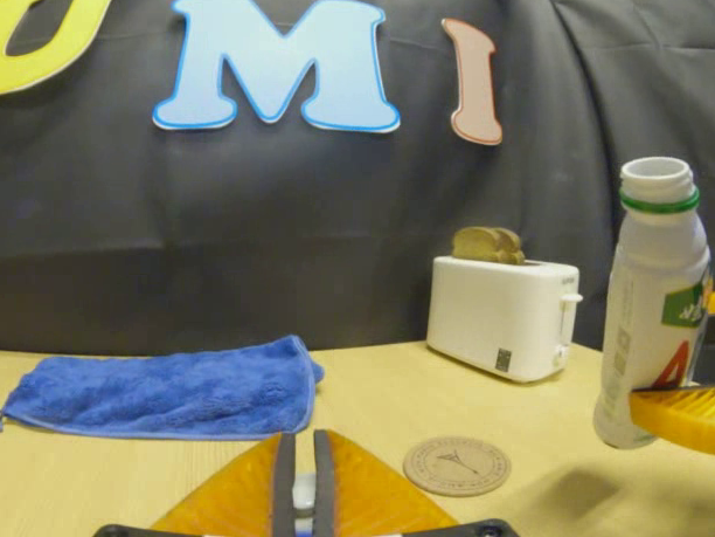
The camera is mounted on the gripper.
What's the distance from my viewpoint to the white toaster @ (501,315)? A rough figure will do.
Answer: 51 centimetres
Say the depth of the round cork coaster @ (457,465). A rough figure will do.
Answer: 29 centimetres
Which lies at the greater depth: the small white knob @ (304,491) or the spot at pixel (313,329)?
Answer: the spot at pixel (313,329)
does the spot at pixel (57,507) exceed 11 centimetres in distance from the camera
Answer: yes
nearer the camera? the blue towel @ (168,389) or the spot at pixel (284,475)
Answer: the spot at pixel (284,475)
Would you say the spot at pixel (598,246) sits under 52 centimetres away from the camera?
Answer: no
